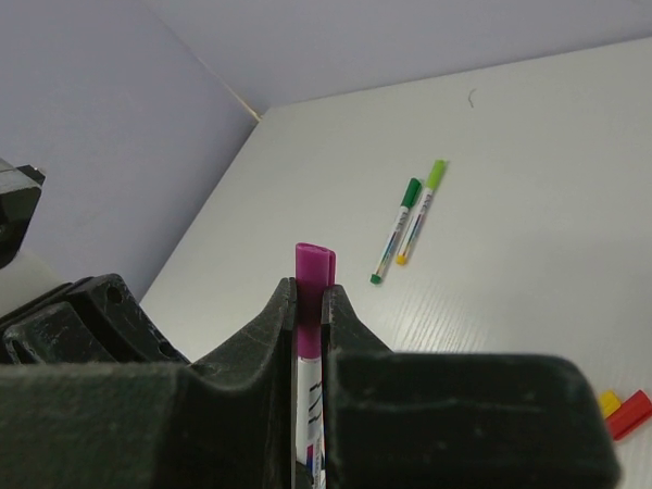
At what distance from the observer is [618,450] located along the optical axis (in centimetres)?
27.5

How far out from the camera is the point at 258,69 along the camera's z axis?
0.798 m

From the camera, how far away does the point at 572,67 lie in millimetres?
476

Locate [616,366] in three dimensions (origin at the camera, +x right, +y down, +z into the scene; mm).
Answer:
(208, 87, 300)

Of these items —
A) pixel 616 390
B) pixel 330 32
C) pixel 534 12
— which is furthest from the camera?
pixel 330 32

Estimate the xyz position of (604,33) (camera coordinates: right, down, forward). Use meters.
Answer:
(0.309, -0.234, 0.459)

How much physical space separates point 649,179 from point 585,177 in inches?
1.99

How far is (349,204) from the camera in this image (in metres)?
0.571

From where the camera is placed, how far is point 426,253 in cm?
45.3

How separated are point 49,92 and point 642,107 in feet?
2.631

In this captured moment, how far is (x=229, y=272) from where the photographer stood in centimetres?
64.6

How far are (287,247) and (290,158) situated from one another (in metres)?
0.202

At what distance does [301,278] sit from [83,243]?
2.354ft

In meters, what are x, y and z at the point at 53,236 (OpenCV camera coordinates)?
(-0.446, -0.014, 0.703)

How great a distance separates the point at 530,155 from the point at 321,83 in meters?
0.428

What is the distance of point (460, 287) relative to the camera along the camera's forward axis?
40.7 cm

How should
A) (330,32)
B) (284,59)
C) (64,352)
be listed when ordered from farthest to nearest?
(284,59) > (330,32) > (64,352)

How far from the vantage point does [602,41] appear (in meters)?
0.469

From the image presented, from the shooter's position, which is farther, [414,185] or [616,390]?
[414,185]

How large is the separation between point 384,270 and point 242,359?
0.399m

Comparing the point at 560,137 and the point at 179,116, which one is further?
the point at 179,116

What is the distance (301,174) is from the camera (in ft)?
2.238
